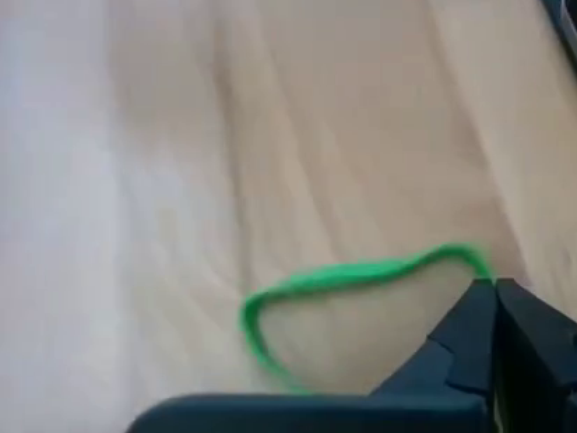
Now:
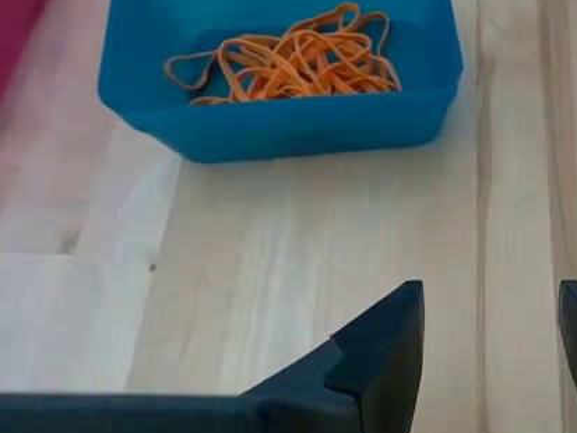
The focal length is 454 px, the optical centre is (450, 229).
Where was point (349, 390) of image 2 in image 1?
on the gripper
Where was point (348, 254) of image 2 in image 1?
out of view
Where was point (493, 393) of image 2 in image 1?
out of view
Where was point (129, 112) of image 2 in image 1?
out of view
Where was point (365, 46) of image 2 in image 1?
out of view
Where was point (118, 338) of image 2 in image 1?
out of view
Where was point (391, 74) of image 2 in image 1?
out of view
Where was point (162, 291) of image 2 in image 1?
out of view
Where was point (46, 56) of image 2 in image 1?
out of view
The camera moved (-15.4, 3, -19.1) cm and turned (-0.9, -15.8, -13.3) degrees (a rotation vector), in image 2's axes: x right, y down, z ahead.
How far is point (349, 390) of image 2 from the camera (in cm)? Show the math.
In image 1: it moves with the camera, so can't triangulate
Depth: about 5.9 cm
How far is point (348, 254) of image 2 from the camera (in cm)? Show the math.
In image 1: out of view, so can't triangulate
Depth: about 27.2 cm
